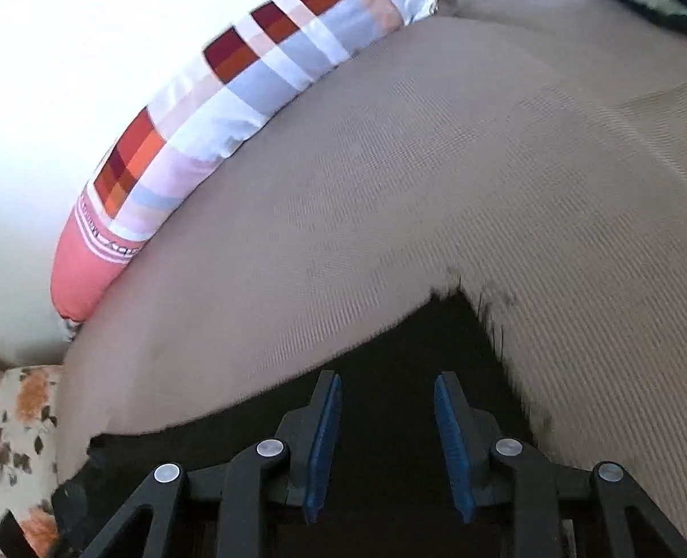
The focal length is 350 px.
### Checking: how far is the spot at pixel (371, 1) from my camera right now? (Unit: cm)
31.8

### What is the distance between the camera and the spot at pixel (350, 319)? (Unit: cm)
21.5

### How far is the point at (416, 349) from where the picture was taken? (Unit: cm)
17.9

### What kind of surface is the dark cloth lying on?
A beige, fabric-covered surface, like a bed or sofa.

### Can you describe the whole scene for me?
A black piece of fabric lies on a beige, ribbed cloth surface, with the dark fingers of a gripper above it. A long, multicoloured cushion with checked patches rests along the back against a pale wall. Some cream fabric with orange flowers shows at the left edge.

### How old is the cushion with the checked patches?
Can't tell from the photo.

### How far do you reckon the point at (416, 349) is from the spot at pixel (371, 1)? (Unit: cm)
39.2

